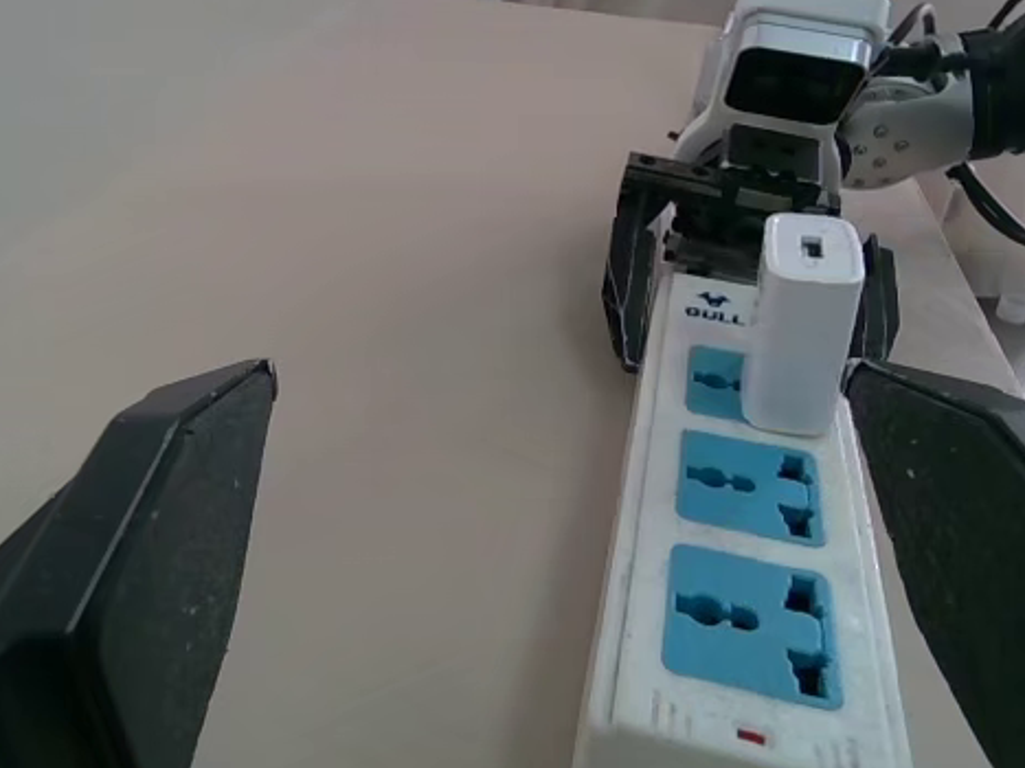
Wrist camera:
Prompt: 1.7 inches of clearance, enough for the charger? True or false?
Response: true

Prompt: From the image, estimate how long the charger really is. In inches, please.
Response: 2.3 inches

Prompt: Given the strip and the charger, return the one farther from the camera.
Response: the charger

